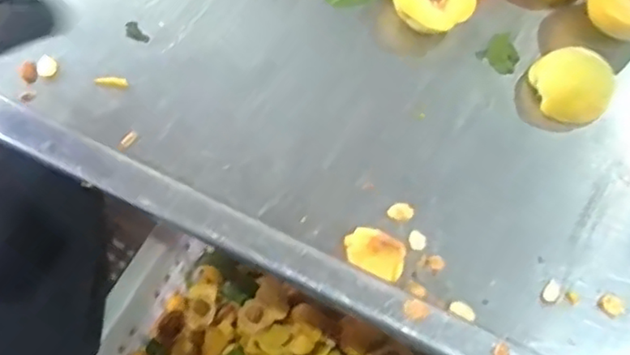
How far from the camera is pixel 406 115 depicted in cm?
43.5

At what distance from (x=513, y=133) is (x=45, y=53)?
1.063 ft

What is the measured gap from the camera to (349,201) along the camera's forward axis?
40.9cm

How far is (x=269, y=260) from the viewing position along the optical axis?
0.342 metres

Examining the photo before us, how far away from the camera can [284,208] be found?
40.5 cm

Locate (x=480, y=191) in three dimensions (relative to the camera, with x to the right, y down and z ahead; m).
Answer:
(0.108, 0.009, 0.425)

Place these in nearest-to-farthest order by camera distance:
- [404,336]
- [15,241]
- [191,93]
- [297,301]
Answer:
[404,336] → [15,241] → [191,93] → [297,301]

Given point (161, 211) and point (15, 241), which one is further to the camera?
point (15, 241)

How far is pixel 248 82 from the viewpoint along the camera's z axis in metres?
0.427

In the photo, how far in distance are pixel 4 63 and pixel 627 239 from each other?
0.426 meters

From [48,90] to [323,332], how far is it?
0.332m

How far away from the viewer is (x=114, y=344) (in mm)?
516

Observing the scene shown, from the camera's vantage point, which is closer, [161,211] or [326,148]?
[161,211]

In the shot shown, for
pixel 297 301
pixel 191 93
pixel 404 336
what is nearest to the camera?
pixel 404 336

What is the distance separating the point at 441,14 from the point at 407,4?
25 millimetres

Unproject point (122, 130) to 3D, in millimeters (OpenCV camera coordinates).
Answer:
(-127, -31, 412)

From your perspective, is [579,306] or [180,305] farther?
[180,305]

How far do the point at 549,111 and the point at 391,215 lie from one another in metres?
0.134

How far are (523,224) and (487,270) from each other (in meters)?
0.041

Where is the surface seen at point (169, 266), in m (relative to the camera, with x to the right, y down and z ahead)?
(-0.127, 0.077, 0.549)

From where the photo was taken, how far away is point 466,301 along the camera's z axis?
15.52 inches

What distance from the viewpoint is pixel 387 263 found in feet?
1.262

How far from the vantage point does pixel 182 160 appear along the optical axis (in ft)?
1.327
